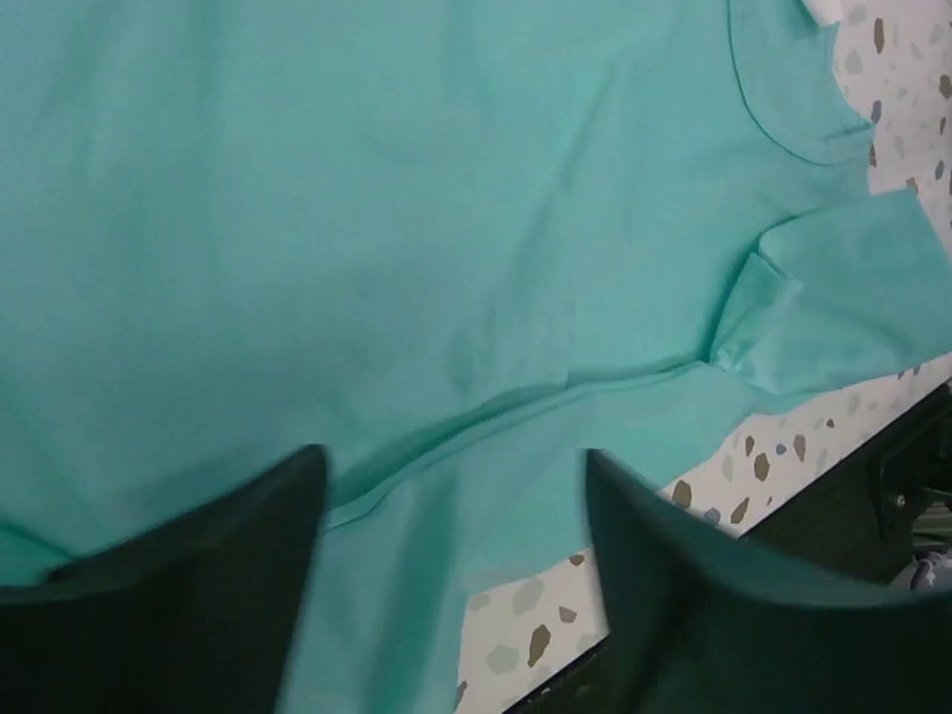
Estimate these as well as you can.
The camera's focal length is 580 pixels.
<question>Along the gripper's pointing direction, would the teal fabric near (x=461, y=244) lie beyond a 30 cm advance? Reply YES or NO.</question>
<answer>NO.</answer>
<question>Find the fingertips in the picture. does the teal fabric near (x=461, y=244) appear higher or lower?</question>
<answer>Higher.</answer>
